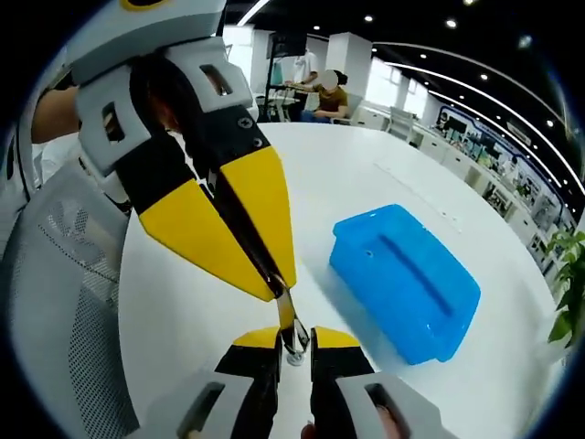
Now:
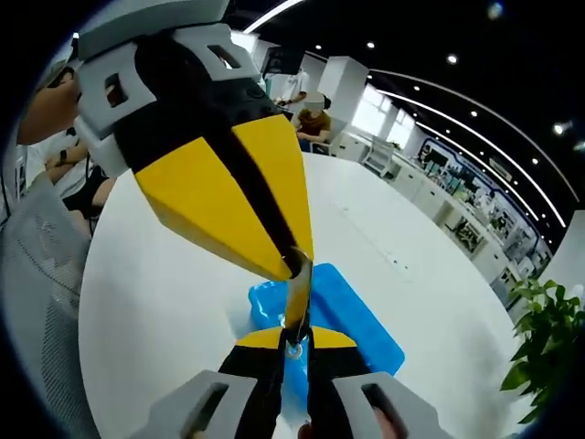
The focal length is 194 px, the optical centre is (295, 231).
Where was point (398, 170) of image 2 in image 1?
[421, 139]
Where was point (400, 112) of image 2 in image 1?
[412, 81]
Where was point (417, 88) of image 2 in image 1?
[423, 56]
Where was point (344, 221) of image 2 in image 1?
[390, 179]
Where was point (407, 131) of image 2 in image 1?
[421, 100]
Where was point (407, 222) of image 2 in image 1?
[444, 181]
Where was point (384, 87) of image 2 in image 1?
[390, 58]
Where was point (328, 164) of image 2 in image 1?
[358, 133]
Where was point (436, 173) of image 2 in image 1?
[457, 140]
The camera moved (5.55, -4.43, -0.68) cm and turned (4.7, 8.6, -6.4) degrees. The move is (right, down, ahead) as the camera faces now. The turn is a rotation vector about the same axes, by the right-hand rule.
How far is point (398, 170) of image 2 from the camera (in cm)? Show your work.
Same point in image 1: (421, 139)
Lens distortion: too large to triangulate
Depth ≈ 234.6 cm
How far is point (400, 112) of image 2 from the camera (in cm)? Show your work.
Same point in image 1: (412, 81)
Lens distortion: too large to triangulate
Depth ≈ 435.6 cm
